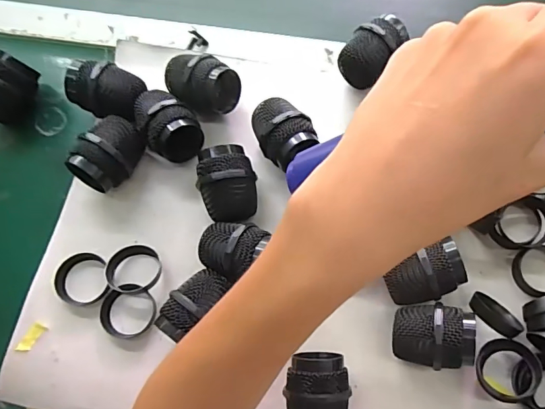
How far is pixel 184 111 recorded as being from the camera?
39.1 cm

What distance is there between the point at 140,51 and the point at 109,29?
0.157 feet

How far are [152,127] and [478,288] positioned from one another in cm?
30.0

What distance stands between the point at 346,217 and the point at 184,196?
0.863 feet

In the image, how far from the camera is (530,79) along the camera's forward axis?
133mm

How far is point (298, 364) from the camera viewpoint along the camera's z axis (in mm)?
306

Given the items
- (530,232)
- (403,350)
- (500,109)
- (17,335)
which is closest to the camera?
(500,109)

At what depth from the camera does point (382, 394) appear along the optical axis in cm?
32.1

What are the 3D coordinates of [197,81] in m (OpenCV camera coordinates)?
(-0.060, -0.101, 0.384)

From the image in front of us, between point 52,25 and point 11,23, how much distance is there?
4.4cm

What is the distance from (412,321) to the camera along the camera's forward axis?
29.9 centimetres

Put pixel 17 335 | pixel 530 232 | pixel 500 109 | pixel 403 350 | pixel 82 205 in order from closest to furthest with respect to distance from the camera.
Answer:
1. pixel 500 109
2. pixel 403 350
3. pixel 530 232
4. pixel 17 335
5. pixel 82 205

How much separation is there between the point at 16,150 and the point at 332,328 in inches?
13.32

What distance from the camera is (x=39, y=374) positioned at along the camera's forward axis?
0.365m

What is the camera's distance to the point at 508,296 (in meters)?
0.325

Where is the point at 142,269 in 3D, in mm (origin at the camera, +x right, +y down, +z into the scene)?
(-108, 57, 380)

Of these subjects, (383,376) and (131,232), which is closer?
(383,376)

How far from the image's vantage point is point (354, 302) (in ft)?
1.138

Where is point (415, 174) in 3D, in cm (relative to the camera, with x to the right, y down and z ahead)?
(5.0, -1.0, 14.8)

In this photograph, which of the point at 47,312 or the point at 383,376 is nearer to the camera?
the point at 383,376

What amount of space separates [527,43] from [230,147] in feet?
0.870

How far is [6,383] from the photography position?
1.212 feet

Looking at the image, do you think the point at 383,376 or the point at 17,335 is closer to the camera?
the point at 383,376
